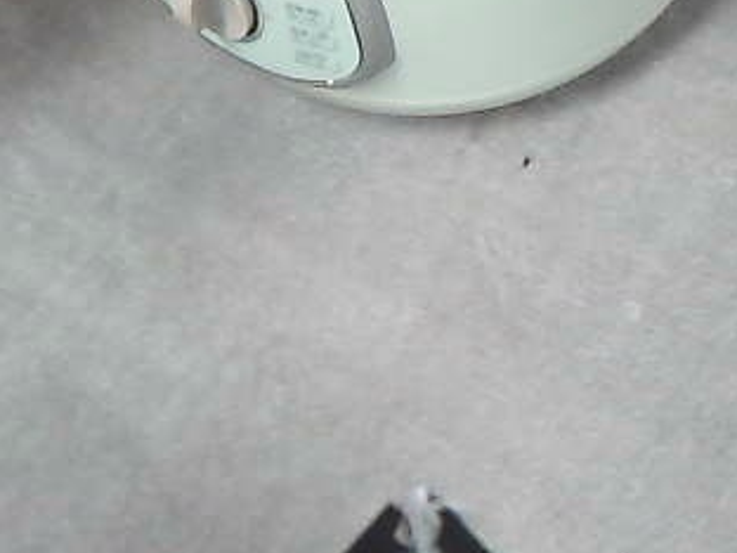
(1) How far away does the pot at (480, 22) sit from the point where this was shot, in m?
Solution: 0.369 m
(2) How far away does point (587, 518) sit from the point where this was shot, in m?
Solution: 0.376 m
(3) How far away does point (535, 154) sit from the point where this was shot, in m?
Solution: 0.435 m
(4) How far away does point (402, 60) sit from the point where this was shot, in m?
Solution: 0.386 m
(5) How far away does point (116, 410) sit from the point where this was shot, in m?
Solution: 0.417 m
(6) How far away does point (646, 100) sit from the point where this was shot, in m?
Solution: 0.437 m
